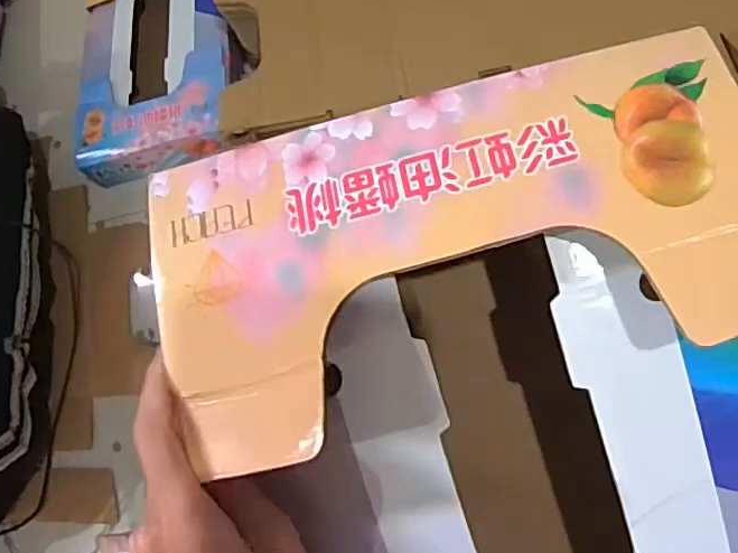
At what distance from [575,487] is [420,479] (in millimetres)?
119

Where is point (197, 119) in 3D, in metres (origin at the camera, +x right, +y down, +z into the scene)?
(-0.234, -0.201, 0.881)

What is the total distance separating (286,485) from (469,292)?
13.9 cm

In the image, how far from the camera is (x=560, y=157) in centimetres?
24.8

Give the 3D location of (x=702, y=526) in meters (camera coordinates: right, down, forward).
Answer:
(0.134, 0.111, 0.253)

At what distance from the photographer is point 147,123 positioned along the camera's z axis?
2.959 feet

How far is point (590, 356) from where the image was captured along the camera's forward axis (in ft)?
0.853

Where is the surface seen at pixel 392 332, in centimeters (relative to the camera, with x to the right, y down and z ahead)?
(0.9, 2.2, 27.1)

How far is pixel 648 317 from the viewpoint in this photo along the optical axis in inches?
10.05

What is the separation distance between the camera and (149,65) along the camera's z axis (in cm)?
93.1

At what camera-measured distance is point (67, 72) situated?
113.4 centimetres

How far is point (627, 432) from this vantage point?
0.258 metres

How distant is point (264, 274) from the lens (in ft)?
0.851

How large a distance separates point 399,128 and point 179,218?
0.318ft

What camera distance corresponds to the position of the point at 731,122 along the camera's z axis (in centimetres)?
23.3

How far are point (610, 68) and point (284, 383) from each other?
176mm
